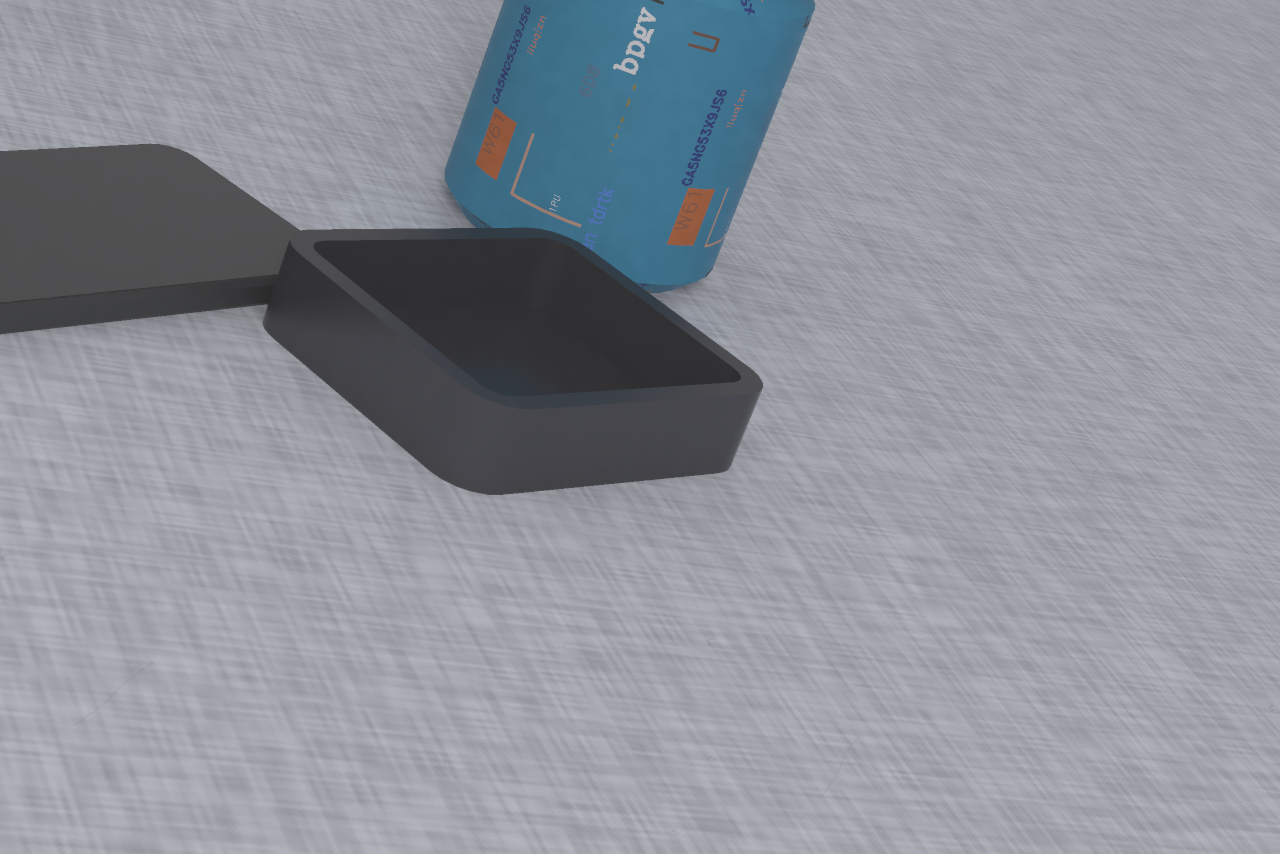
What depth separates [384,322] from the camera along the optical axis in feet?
2.289

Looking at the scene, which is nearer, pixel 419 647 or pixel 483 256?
pixel 419 647

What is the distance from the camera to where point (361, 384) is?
2.311 feet

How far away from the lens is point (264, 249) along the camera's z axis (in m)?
0.751

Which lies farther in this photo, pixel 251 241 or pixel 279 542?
pixel 251 241

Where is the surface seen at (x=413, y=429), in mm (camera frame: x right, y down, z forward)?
(-53, 1, 693)

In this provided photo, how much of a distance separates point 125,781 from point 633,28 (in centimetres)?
32.8

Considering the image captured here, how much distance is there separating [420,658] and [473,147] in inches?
10.13

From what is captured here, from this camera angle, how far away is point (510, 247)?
77.8 centimetres

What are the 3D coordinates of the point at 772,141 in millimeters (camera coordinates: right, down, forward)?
(45, -97, 1015)

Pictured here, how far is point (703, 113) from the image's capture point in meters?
0.811

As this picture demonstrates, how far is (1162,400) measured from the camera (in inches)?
36.09

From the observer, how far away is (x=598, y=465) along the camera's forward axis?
711mm

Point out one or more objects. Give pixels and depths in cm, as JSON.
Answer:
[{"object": "tray", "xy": [511, 344], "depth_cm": 76.7}]

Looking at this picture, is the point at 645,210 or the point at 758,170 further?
the point at 758,170

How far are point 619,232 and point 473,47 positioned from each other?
19.2 cm

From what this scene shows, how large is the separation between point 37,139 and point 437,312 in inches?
4.64

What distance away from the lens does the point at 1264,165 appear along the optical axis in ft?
4.024
